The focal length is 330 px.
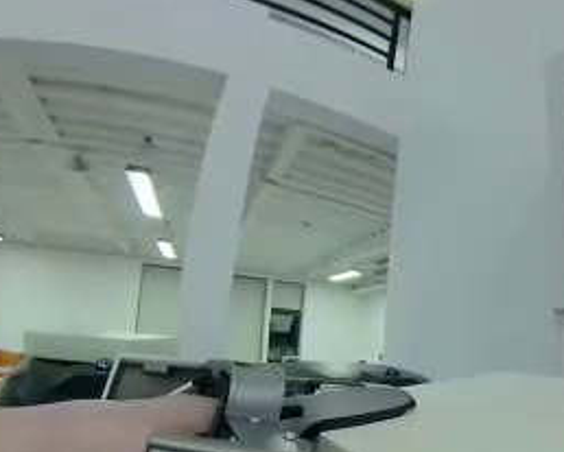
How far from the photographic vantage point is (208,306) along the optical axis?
1.359 meters

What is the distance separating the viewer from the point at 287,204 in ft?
11.092

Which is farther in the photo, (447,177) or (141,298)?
(141,298)

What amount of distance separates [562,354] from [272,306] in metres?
4.383

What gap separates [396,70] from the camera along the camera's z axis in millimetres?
2065

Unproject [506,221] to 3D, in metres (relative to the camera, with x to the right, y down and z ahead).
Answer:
(0.696, -0.046, 0.906)

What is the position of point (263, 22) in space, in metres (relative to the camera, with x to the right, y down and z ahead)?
(-0.153, -1.032, 1.729)

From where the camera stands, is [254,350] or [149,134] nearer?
[149,134]

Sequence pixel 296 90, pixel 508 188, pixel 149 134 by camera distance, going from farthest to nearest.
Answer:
pixel 149 134, pixel 296 90, pixel 508 188

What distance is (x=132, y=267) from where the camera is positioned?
209.29 inches

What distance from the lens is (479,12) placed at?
4.373 ft

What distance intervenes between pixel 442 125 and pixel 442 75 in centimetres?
31.9

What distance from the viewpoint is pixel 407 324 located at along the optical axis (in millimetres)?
1325

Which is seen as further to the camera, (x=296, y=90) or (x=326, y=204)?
(x=326, y=204)

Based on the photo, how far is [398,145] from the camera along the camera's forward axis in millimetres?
1789

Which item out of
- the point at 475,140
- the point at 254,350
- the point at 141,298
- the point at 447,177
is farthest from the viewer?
the point at 141,298

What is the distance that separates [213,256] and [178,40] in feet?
3.377

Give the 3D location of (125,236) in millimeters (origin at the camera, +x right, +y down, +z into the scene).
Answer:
(-2220, 86, 4984)

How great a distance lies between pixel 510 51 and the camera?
106.3 cm

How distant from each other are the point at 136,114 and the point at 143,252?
3.121 metres

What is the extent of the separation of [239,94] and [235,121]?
0.135m

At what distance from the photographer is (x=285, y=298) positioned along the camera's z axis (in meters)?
4.716

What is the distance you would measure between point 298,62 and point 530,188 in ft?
4.281
